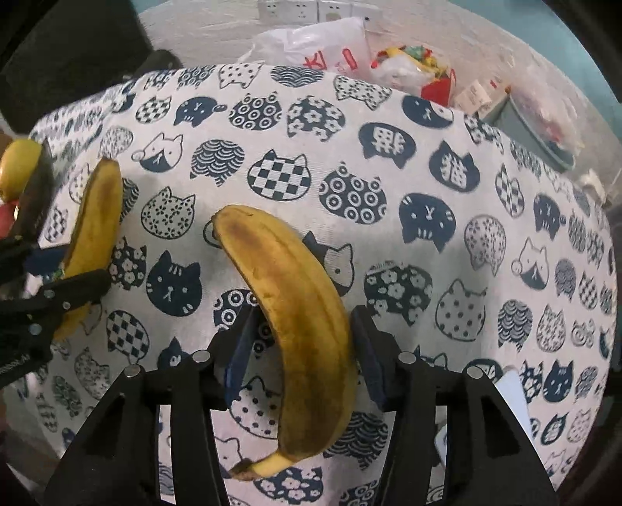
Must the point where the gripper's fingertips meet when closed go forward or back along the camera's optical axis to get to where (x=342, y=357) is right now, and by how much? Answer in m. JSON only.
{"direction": "back", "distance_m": 0.033}

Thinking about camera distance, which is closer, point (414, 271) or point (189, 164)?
point (414, 271)

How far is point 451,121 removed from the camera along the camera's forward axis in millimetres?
129

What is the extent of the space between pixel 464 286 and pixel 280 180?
0.427 ft

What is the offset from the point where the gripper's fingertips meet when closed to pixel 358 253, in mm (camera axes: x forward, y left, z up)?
(1, -31, 36)

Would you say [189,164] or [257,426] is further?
[189,164]

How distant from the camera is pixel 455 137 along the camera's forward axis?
12.8 centimetres

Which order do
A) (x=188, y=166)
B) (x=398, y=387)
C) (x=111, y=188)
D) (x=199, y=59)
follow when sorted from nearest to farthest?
(x=398, y=387)
(x=111, y=188)
(x=188, y=166)
(x=199, y=59)

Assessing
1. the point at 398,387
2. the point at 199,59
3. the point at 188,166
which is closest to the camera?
the point at 398,387

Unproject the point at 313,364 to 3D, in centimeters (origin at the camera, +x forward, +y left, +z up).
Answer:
(9.2, -0.5, -4.6)

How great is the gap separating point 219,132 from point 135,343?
15.6 centimetres

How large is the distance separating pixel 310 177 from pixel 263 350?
102 mm

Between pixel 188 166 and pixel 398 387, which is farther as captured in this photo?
pixel 188 166

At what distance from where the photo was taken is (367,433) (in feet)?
0.330

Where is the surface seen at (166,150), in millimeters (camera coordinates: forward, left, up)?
(151, 102, 78)

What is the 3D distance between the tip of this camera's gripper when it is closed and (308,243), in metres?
0.042

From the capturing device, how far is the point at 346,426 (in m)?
0.092

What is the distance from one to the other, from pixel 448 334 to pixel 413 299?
0.107 ft

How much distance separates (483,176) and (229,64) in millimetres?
220

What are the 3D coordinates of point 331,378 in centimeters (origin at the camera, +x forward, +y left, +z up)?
(9.2, -1.3, -5.4)

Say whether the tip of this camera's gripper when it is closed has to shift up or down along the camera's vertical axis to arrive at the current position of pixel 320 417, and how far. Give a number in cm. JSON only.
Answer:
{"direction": "down", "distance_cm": 3.5}

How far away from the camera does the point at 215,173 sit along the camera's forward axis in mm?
146

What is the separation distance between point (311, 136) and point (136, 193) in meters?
0.131

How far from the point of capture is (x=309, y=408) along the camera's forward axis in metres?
0.088

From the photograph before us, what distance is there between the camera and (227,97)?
156mm

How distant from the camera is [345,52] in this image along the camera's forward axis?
409 mm

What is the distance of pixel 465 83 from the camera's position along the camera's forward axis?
0.394m
